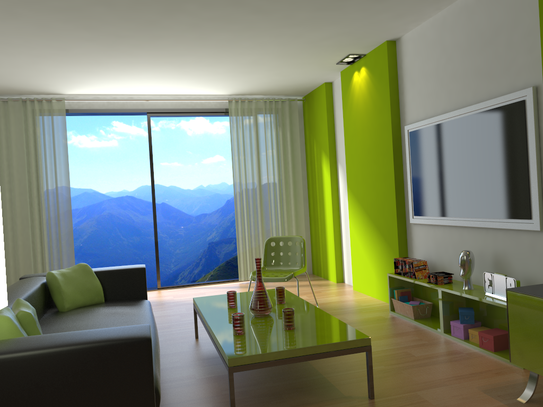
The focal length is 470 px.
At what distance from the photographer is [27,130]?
232 inches

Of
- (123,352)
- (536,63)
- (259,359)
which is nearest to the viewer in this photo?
(123,352)

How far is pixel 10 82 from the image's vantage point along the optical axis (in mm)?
5307

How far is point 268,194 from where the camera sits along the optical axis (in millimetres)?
6698

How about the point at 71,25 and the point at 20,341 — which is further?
the point at 71,25

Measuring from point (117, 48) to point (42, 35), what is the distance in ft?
2.14

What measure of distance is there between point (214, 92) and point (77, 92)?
173cm

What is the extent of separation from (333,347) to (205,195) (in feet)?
34.2

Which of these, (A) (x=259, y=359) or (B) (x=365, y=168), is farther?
(B) (x=365, y=168)

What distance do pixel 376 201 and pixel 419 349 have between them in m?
1.91

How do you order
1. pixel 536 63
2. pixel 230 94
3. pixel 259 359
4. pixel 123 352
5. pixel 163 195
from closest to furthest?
pixel 123 352 < pixel 259 359 < pixel 536 63 < pixel 230 94 < pixel 163 195

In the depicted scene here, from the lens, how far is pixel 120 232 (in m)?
12.1

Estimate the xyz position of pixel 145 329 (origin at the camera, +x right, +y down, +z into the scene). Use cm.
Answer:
(-54, 54, 200)

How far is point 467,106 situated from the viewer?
12.1ft

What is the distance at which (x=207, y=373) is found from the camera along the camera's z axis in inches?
125

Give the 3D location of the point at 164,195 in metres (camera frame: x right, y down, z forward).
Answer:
(-2.84, -0.20, 12.52)

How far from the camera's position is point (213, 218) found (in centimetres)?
1274

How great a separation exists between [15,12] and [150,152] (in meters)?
3.06

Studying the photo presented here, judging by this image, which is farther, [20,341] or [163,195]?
[163,195]

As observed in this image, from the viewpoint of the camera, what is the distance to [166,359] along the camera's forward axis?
138 inches

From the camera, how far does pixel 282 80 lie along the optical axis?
5904 millimetres

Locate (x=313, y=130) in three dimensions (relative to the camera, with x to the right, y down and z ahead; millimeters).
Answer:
(595, -1028, 6632)

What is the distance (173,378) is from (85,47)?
3.03 meters
